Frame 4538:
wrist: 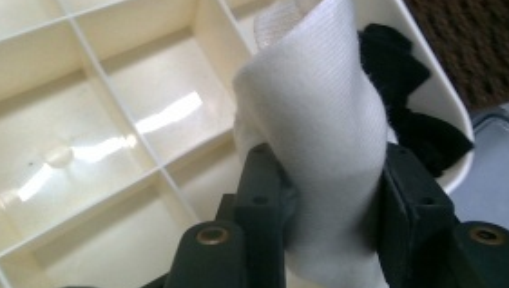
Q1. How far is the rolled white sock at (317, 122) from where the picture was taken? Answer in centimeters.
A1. 7.7 centimetres

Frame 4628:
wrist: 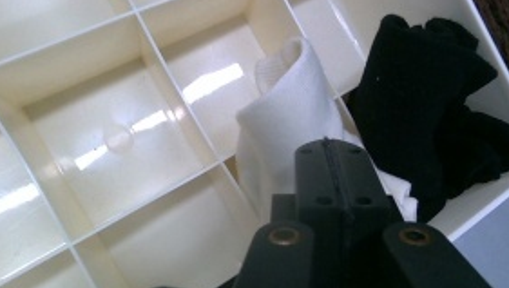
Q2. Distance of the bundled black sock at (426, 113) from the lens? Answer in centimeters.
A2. 13.8 centimetres

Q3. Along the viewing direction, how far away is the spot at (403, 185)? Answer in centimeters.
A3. 14.6 centimetres

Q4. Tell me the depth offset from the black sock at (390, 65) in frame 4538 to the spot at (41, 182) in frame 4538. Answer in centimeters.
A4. 3.8 centimetres

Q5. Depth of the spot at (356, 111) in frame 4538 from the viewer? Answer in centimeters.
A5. 7.9 centimetres

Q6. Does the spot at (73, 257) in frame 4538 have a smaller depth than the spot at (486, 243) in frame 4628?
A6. yes

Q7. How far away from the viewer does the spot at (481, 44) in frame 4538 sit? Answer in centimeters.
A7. 20.9 centimetres

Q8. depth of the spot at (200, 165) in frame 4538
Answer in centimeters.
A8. 20.0 centimetres

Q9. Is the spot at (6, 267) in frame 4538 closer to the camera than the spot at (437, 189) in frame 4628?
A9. yes

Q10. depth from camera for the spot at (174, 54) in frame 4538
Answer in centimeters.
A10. 20.6 centimetres

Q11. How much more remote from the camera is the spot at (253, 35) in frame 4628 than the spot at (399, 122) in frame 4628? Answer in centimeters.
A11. 6.7 centimetres

